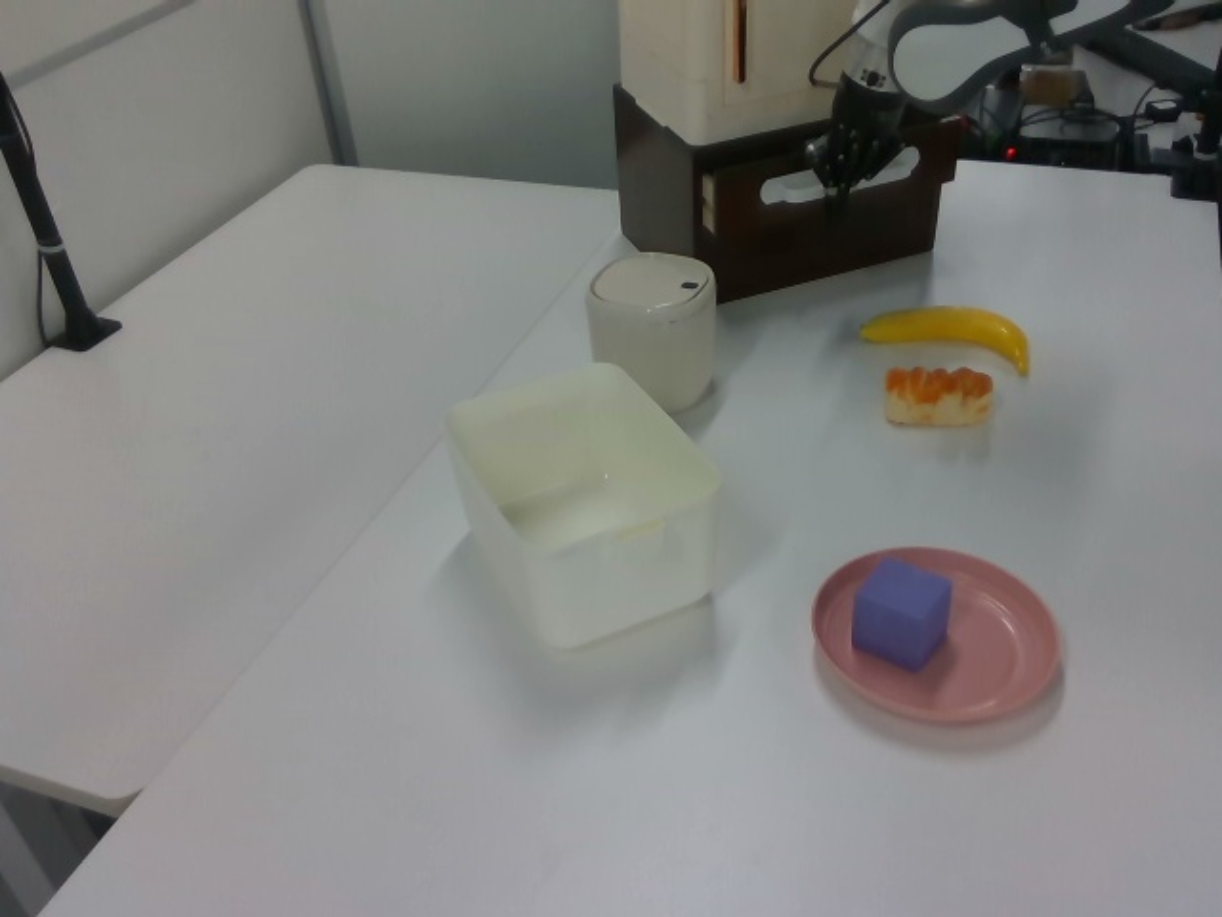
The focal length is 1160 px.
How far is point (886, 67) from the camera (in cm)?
116.9
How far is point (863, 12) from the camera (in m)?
1.156
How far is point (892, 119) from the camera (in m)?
1.233
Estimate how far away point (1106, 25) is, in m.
0.947
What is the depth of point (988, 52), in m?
1.007
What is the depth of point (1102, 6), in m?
0.939
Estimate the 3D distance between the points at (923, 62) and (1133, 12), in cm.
17.5
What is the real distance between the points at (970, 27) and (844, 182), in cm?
32.7
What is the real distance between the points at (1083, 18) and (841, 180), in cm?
39.0
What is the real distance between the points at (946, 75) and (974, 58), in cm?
2.8
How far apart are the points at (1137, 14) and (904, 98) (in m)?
0.307
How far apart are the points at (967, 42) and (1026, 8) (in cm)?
5.6
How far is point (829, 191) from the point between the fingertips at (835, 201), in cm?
2.1
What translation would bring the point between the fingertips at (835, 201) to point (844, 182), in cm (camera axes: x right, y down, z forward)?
0.3, -1.3, -3.9
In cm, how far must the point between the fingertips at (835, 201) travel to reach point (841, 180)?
4.6
